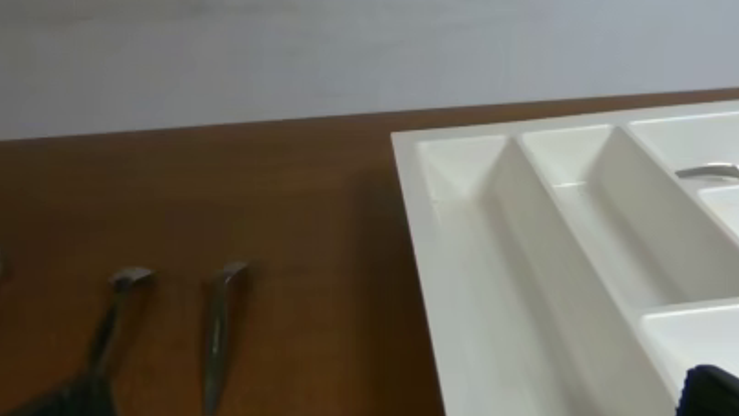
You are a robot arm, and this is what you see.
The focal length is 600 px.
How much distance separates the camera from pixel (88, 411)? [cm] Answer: 9.1 cm.
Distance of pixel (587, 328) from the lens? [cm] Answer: 30.3 cm.
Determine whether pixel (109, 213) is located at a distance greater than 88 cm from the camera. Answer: No.
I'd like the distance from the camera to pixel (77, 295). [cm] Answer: 40.0 cm.
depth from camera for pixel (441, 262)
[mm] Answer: 308 mm.
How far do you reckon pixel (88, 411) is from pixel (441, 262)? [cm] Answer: 23.1 cm.
